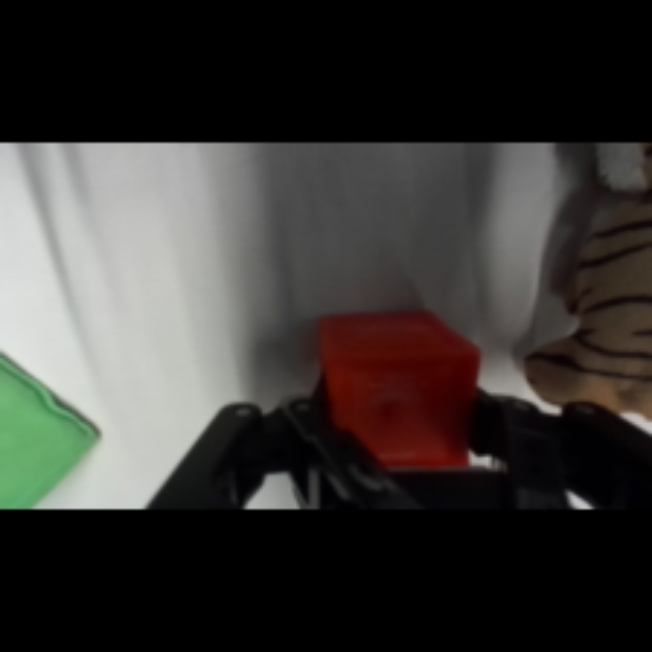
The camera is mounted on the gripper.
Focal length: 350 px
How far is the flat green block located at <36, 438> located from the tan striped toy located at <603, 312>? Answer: 259 millimeters
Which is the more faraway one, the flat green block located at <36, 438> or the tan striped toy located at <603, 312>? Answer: the flat green block
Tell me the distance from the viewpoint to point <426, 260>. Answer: 163 millimeters
